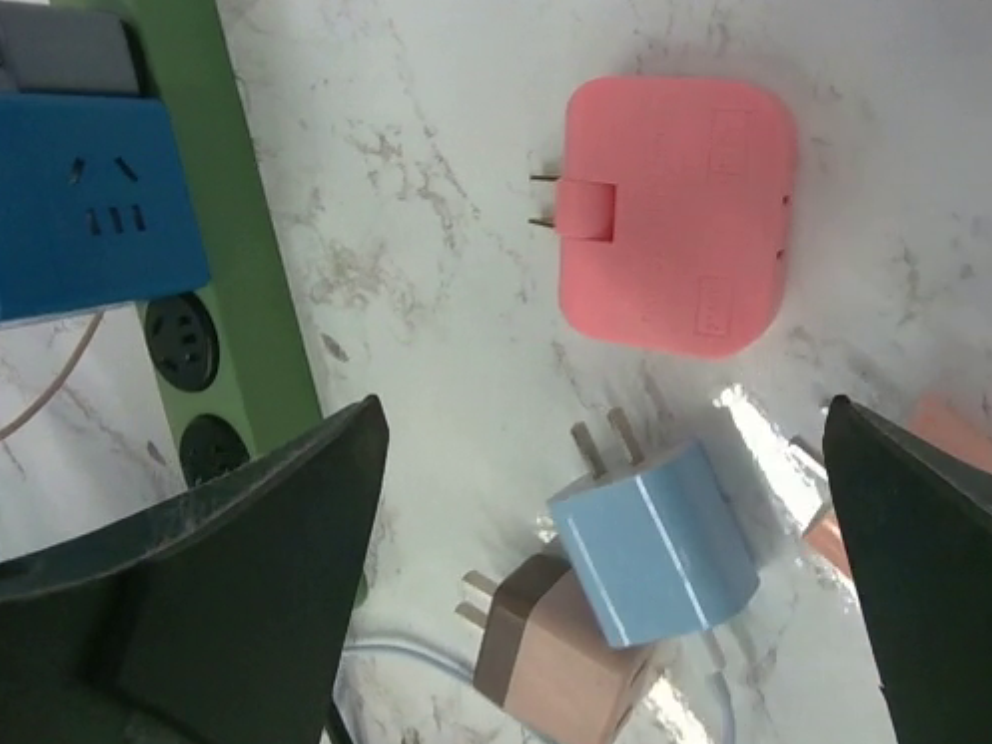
Operator: With zero at the image's left edge, would a horizontal ruler reading at the pink adapter exceed one at the blue cube plug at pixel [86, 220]?
Robot: Yes
Operator: If a vertical line is drawn on the image halfway between the blue cube plug and the pink adapter, is the blue cube plug to its right or left?
Robot: Left
